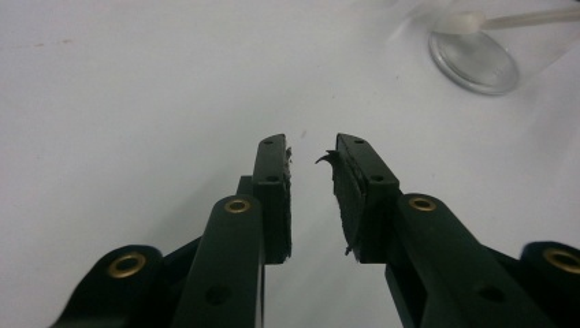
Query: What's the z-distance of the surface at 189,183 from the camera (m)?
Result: 0.153 meters
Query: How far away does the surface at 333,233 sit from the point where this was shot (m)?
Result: 0.155 meters
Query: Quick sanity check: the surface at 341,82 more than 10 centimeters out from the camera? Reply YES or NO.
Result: YES
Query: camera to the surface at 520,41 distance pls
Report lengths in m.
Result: 0.201 meters
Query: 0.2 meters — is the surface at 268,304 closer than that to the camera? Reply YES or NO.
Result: YES
